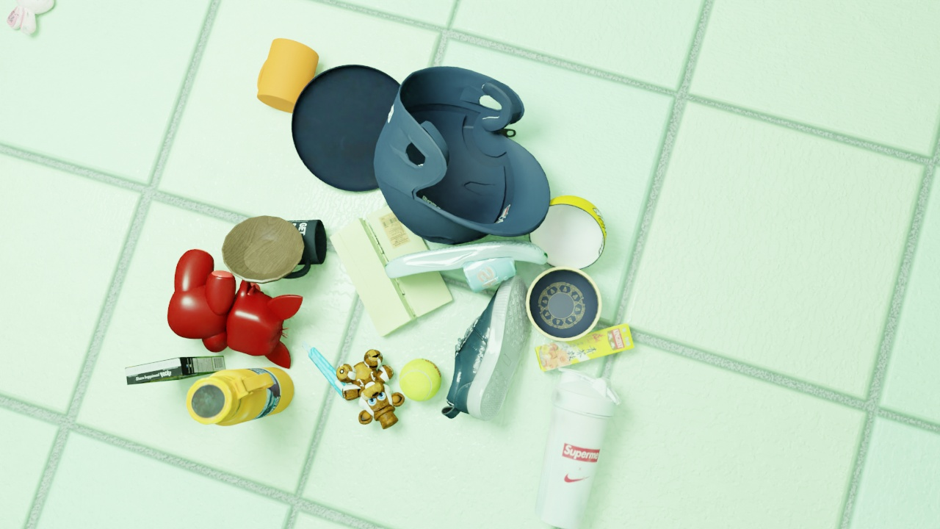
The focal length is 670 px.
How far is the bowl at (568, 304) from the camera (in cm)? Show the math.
Opposite edges: (525, 304), (601, 304)
True size across the line of sight: about 11.6 cm
Size in pixels = 601 - 525 = 76 px
Distance = focal length * true size / size in pixels = 670 * 11.6 / 76 = 102.3 cm
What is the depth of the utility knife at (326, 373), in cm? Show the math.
Opposite edges: (304, 345), (343, 396)
True size across the line of sight: about 10.2 cm
Size in pixels = sqrt((343 - 304)^2 + (396 - 345)^2) = 64 px
Distance = focal length * true size / size in pixels = 670 * 10.2 / 64 = 106.8 cm
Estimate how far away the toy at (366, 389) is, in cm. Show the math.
Opposite edges: (346, 363), (383, 428)
True size across the line of sight: about 11.6 cm
Size in pixels = sqrt((383 - 346)^2 + (428 - 363)^2) = 75 px
Distance = focal length * true size / size in pixels = 670 * 11.6 / 75 = 103.6 cm
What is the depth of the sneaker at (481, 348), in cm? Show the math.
Opposite edges: (518, 276), (465, 413)
True size across the line of sight: about 22.4 cm
Size in pixels = sqrt((518 - 465)^2 + (413 - 276)^2) = 147 px
Distance = focal length * true size / size in pixels = 670 * 22.4 / 147 = 102.1 cm
